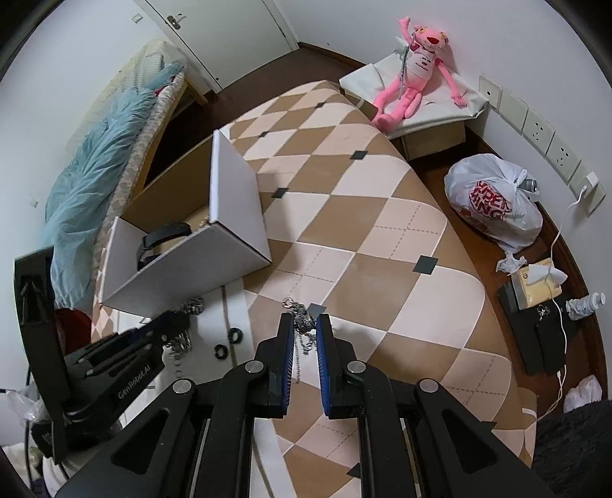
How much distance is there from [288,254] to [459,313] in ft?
0.442

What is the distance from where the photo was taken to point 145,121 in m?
0.793

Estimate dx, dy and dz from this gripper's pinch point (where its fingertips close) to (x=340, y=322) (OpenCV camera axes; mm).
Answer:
(24, 5, 24)

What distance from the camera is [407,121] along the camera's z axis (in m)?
0.503

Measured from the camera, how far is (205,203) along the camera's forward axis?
26.2 centimetres

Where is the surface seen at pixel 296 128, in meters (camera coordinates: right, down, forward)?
(-0.010, -0.160, 0.255)

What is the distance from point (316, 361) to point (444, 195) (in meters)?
0.655

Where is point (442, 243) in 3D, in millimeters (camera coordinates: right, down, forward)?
(95, -12, 143)

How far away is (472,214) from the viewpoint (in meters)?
0.450

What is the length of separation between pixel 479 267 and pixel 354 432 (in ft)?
1.856

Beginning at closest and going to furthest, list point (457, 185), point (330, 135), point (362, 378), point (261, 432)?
1. point (362, 378)
2. point (261, 432)
3. point (330, 135)
4. point (457, 185)

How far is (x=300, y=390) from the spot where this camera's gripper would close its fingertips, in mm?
55

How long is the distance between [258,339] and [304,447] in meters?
0.090

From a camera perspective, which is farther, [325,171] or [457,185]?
[457,185]

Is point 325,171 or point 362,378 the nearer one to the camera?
point 362,378

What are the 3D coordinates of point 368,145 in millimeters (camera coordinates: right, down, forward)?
(62, -110, 201)

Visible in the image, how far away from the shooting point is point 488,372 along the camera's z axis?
0.100m

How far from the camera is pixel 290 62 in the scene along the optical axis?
1.480 meters

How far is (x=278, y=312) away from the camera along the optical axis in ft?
0.571

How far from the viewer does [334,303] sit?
16.0 centimetres

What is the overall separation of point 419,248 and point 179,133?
2.265 metres

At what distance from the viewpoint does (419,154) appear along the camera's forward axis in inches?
23.04

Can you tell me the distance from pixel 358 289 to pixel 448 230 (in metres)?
0.079

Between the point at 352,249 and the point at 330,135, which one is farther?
the point at 330,135

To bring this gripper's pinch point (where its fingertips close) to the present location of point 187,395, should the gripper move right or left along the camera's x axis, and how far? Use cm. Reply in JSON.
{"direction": "left", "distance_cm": 3.6}

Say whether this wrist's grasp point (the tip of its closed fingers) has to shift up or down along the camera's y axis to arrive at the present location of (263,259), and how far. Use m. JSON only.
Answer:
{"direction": "up", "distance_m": 0.037}

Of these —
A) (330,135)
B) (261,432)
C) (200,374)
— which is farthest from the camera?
(330,135)
